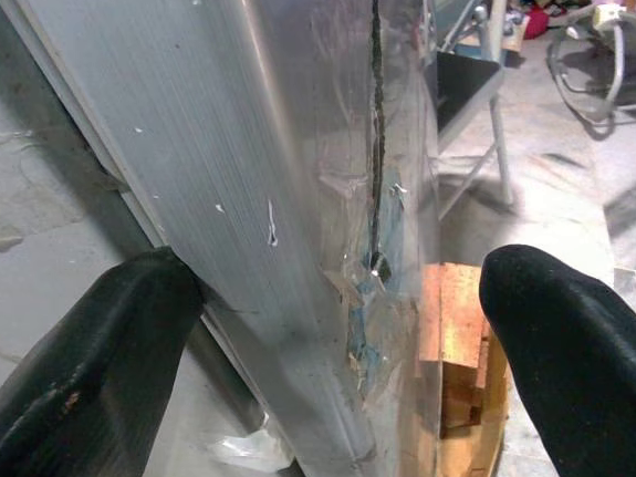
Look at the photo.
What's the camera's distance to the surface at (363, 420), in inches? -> Maybe 5.8 in.
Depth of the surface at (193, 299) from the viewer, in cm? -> About 9.2 cm.
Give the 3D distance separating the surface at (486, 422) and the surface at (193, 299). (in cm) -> I get 79.2 cm.
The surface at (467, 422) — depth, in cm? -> About 76.1 cm.
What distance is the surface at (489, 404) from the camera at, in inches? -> I'd estimate 30.4 in.
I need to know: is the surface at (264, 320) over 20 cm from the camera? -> No
